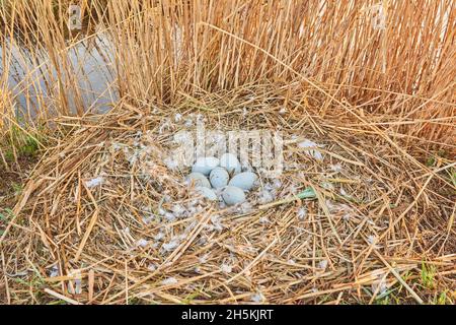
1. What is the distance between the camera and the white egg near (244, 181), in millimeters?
I'd estimate 2976 millimeters.
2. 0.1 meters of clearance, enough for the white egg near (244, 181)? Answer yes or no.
yes
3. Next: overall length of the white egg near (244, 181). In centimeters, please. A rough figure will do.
11 centimeters end to end.
